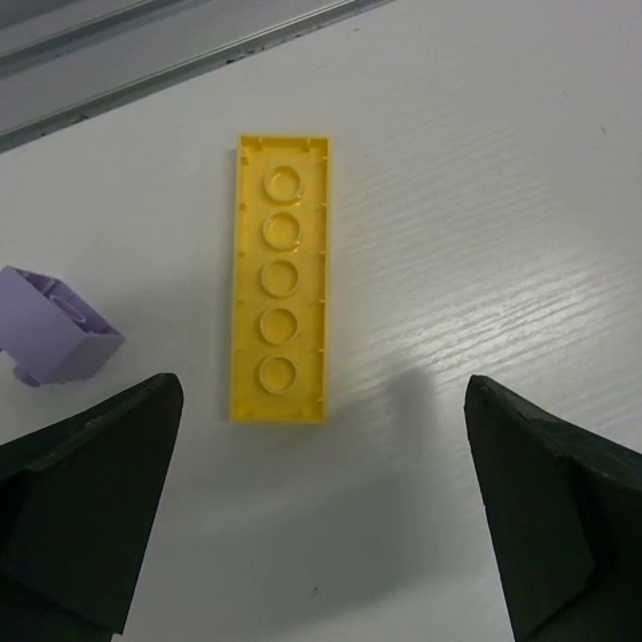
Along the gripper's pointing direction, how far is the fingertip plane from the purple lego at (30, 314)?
That'd be 1.5 cm.
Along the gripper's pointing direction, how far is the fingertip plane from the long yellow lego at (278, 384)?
That'd be 1.3 cm.
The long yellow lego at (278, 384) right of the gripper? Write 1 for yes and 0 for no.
0
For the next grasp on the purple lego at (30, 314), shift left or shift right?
It's left for the purple lego at (30, 314).
